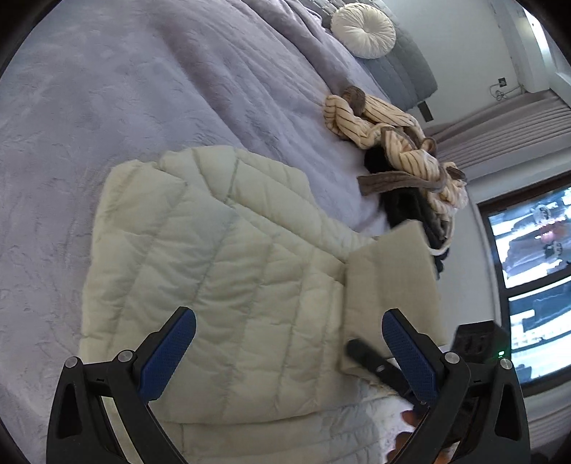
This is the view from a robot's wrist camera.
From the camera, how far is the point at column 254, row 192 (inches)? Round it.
8

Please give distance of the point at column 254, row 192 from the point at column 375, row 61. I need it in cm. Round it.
140

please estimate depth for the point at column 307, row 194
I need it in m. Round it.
0.25

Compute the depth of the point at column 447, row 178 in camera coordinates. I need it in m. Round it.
0.48

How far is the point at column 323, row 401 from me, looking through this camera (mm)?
167

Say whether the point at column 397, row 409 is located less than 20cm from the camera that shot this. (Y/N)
N

